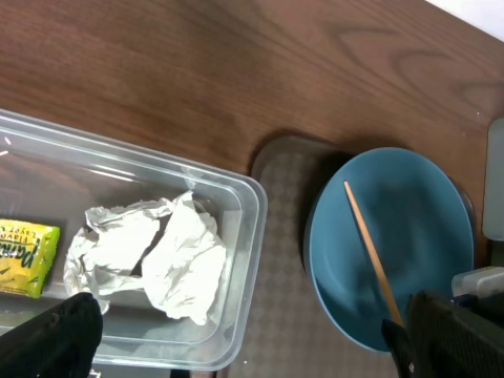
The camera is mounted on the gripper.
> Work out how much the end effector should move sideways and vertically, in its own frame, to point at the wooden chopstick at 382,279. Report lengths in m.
The in-plane displacement from the gripper axis to the wooden chopstick at 382,279 amounts to 0.143 m right and 0.180 m down.
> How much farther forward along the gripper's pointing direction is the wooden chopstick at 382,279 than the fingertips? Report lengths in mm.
That'd be 220 mm.
